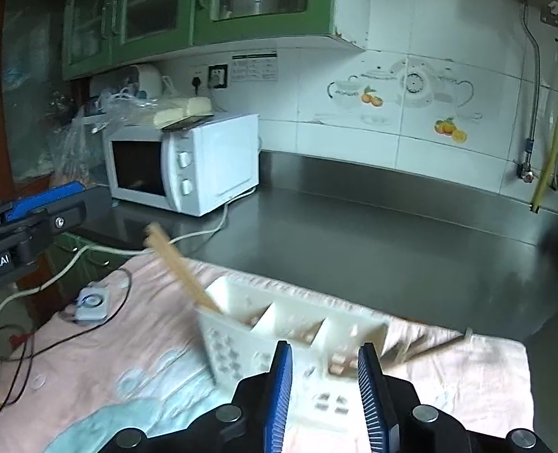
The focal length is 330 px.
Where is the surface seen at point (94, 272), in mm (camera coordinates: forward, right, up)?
(714, -454, -96)

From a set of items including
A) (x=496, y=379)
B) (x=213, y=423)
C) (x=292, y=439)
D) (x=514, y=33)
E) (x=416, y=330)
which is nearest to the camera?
(x=213, y=423)

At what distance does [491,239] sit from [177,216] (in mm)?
911

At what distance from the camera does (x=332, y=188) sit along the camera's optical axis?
1.060m

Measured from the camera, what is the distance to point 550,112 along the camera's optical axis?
65.5 centimetres

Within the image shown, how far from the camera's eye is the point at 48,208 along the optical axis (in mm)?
144

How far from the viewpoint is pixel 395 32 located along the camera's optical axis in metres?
0.799

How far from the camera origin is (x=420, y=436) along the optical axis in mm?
63

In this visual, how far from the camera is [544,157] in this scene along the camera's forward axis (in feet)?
2.331

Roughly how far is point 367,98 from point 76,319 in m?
0.926

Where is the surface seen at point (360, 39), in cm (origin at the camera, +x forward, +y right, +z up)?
(78.0, 20.0, 51.6)

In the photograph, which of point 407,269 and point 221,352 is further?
point 407,269

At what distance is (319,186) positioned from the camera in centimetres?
107.8

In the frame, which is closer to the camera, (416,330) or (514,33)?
(416,330)

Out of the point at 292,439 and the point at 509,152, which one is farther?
the point at 509,152

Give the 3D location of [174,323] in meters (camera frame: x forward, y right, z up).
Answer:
(0.506, -0.174, -0.152)

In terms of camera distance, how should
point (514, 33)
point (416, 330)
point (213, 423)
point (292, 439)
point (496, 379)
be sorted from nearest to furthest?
1. point (213, 423)
2. point (292, 439)
3. point (496, 379)
4. point (416, 330)
5. point (514, 33)

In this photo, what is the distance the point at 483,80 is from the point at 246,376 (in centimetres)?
92.6

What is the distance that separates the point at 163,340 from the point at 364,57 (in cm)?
89.3

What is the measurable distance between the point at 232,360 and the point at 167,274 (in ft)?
1.141

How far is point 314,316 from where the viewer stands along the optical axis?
33.6 centimetres

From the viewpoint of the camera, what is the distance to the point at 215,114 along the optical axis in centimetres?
97.5

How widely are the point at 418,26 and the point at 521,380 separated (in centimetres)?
90.5
